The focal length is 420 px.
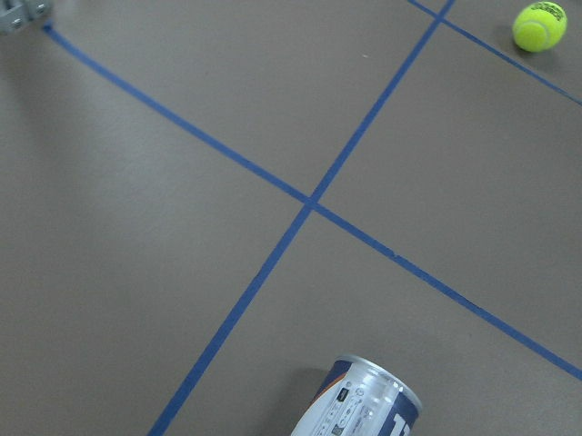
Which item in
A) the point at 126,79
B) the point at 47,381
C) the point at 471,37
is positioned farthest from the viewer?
the point at 471,37

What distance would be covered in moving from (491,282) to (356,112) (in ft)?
0.789

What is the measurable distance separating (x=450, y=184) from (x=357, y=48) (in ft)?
0.728

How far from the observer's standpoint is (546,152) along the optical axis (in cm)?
52.4

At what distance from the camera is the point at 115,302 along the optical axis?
1.164ft

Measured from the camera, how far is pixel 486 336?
1.302 feet

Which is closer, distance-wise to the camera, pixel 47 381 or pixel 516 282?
pixel 47 381

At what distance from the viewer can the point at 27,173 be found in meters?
0.394

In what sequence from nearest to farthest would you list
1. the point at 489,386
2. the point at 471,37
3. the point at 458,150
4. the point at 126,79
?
the point at 489,386, the point at 126,79, the point at 458,150, the point at 471,37

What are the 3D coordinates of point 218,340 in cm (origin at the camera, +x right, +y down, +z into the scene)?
(-6.1, 10.1, 35.5)

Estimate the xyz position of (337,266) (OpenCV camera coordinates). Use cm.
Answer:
(4.5, 4.5, 40.4)

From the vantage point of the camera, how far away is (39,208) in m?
0.380

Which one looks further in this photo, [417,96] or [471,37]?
[471,37]

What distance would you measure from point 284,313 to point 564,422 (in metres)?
0.266

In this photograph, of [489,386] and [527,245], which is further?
[527,245]

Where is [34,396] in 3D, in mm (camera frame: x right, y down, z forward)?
(-192, 132, 314)

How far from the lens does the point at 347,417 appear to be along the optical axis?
0.288m

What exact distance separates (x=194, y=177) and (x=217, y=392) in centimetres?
20.4

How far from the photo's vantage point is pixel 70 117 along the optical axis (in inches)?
16.91

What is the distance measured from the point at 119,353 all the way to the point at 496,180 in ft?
1.419

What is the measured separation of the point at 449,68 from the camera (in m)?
0.568

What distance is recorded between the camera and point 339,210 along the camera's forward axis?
0.434 meters

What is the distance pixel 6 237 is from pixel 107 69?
213 millimetres
